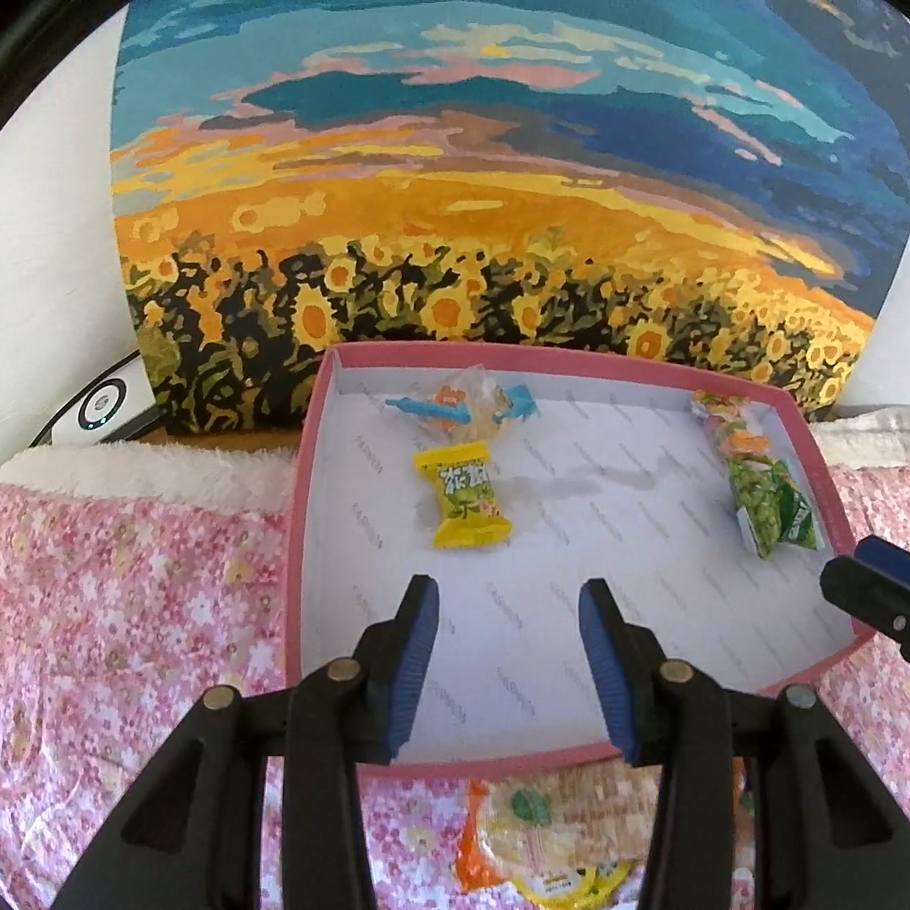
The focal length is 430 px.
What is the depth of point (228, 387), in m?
0.184
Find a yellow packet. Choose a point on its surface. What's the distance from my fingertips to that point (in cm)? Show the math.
Where the fingertips would meet: pixel (504, 588), depth ~ 13.1 cm
Yellow packet: pixel (458, 469), depth ~ 17.1 cm
Ahead = object depth - fingertip depth = 17.1 - 13.1 = 4.0 cm
Right of the fingertips ~ -1.8 cm
Down from the fingertips ~ -3.8 cm
Distance = sqrt(ahead**2 + right**2 + down**2) = sqrt(4.0**2 + (-1.8)**2 + (-3.8)**2) = 5.8 cm
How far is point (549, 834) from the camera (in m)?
0.099
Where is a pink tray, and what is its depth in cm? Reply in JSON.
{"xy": [501, 709], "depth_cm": 14.5}
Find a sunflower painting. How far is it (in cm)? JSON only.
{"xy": [649, 178], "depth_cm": 15.3}
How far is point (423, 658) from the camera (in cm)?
9.1
